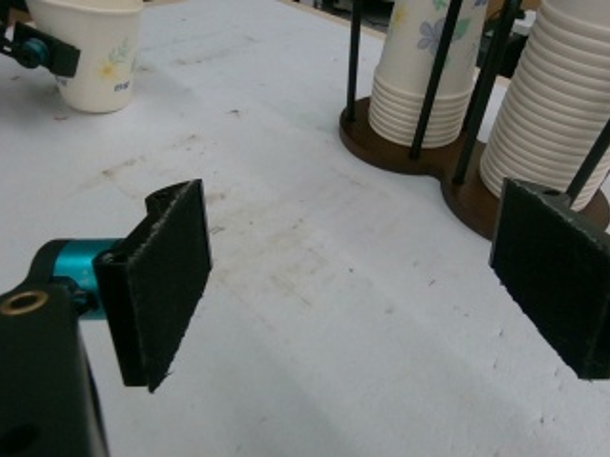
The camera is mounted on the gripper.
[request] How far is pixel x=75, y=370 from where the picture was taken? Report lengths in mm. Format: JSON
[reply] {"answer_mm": 55}
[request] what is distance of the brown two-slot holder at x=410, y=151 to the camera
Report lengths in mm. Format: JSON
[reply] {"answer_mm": 289}
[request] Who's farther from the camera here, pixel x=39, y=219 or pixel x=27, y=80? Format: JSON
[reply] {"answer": "pixel x=27, y=80"}
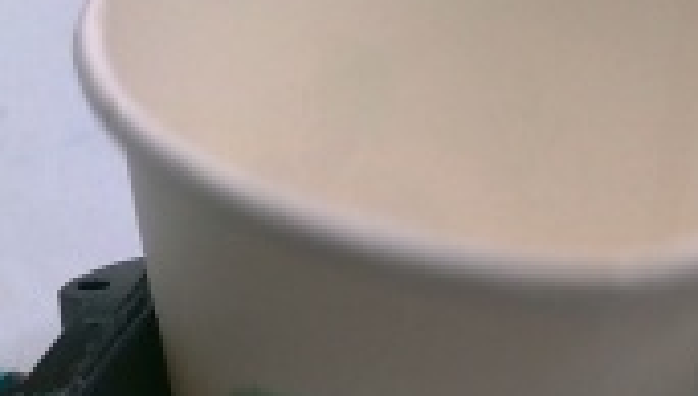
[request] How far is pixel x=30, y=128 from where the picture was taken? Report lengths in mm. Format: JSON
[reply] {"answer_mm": 197}
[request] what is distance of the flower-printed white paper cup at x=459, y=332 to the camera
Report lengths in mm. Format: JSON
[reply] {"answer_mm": 57}
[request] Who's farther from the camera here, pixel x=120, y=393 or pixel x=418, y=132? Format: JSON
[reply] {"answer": "pixel x=418, y=132"}
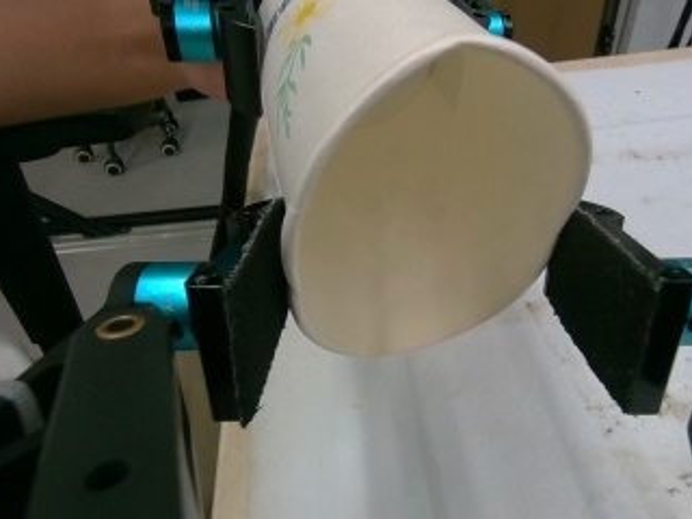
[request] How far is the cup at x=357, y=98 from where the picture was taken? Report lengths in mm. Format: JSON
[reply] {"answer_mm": 71}
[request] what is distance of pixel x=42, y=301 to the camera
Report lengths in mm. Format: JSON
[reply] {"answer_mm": 474}
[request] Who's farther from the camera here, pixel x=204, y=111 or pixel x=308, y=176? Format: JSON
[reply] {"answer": "pixel x=204, y=111"}
